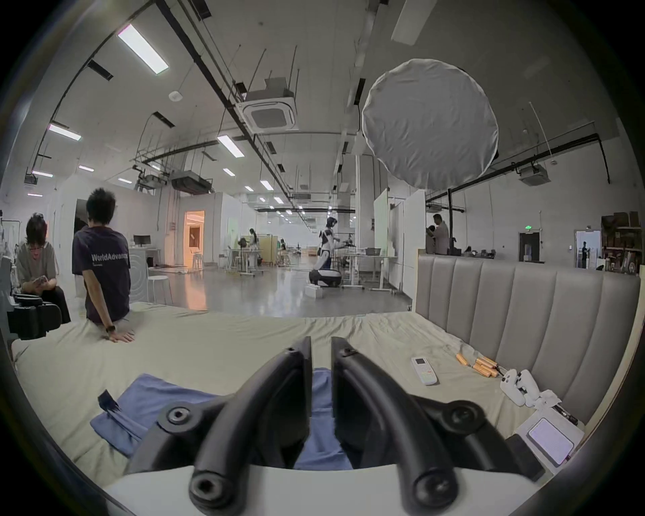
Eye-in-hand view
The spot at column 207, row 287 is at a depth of 146.9 in.
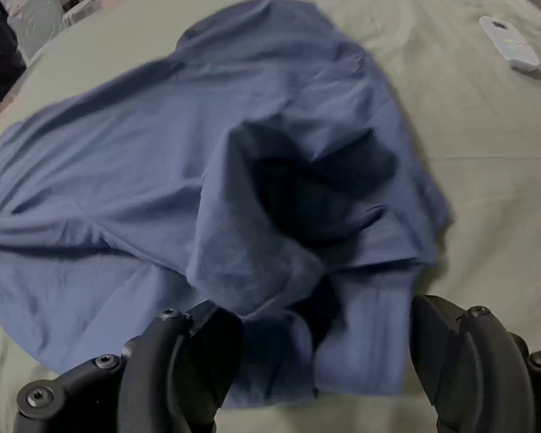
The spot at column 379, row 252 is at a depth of 5.9 in.
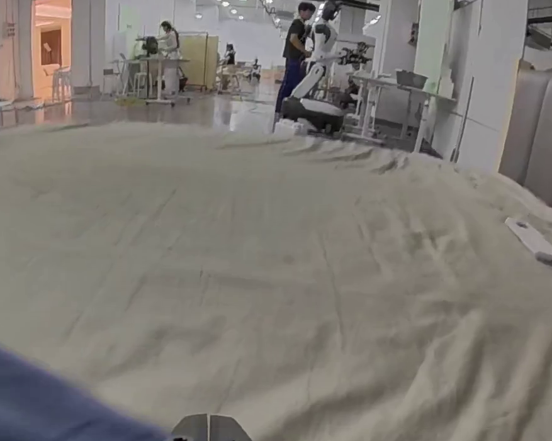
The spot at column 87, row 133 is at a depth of 32.8 in.
